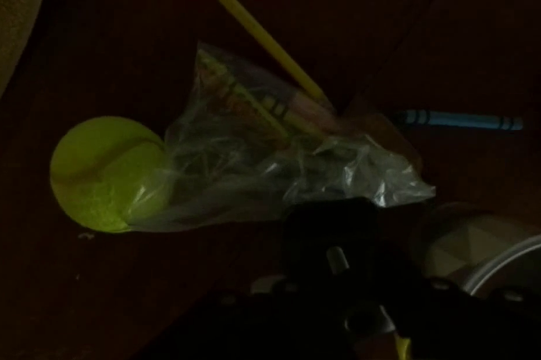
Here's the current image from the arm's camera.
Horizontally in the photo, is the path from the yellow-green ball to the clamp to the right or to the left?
Right.
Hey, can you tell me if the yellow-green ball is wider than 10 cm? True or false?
False.
